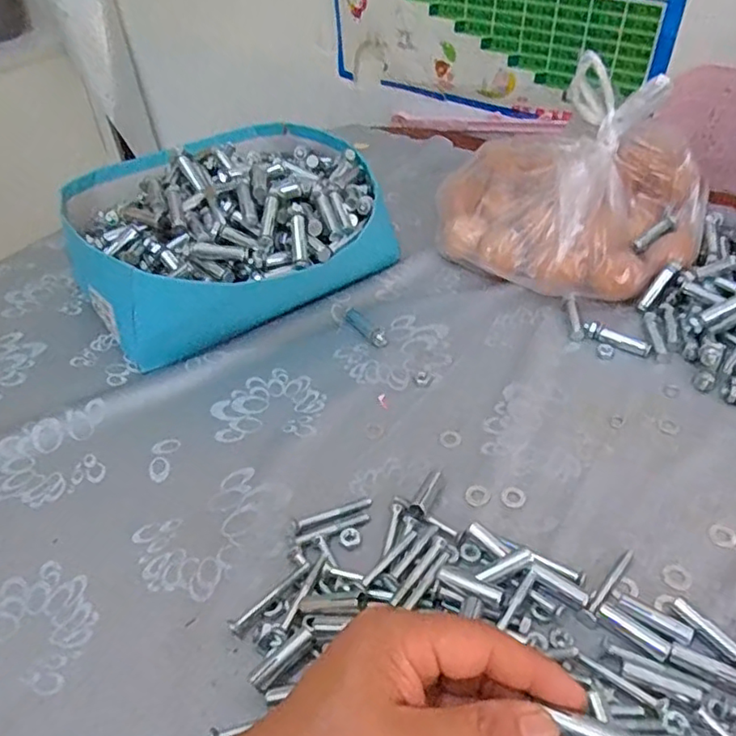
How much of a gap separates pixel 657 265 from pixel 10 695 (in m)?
0.566

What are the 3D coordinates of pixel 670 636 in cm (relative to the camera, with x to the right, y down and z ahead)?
(16.5, 14.6, 33.7)

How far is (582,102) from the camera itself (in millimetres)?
521

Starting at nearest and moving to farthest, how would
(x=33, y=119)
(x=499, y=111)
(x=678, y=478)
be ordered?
1. (x=678, y=478)
2. (x=499, y=111)
3. (x=33, y=119)

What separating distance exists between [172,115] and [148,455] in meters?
1.006

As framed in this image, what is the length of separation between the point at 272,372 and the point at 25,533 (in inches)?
8.32

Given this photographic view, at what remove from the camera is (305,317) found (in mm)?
565

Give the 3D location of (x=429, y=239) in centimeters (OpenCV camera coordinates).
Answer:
(6.5, -13.6, 65.5)

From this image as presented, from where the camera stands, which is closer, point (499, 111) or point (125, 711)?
point (125, 711)

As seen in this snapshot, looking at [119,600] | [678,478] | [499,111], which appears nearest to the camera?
[119,600]

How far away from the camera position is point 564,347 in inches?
20.66

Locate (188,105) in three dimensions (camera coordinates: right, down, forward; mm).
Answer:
(-349, -512, 1205)

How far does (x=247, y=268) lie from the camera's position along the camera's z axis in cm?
49.5

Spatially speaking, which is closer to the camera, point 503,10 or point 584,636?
point 584,636

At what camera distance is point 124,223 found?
1.754ft

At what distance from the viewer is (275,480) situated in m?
0.434

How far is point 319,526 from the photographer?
1.316 feet

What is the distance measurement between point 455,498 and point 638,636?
0.132 metres

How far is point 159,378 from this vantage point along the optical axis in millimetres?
520

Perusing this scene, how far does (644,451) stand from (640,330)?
13.3cm

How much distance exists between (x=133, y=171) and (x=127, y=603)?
1.486 feet

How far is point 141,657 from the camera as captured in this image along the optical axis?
1.139 ft

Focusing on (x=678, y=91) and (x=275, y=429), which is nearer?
(x=275, y=429)
